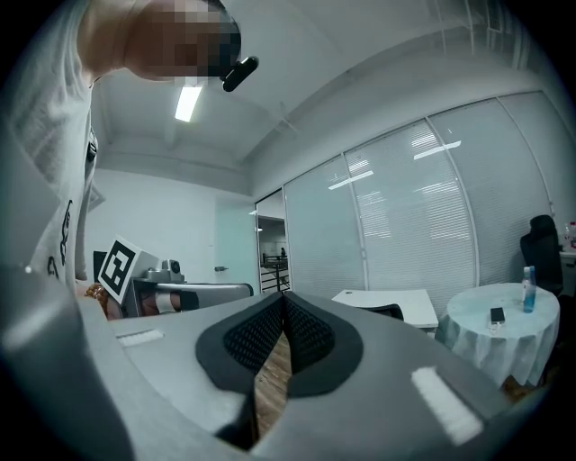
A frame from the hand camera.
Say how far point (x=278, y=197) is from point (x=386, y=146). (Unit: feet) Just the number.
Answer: 7.2
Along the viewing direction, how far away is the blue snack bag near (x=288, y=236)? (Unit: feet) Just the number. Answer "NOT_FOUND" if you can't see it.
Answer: NOT_FOUND
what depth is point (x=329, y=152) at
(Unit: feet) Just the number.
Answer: 6.0
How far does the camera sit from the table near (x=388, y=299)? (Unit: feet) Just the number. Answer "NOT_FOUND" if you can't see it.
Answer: 3.4
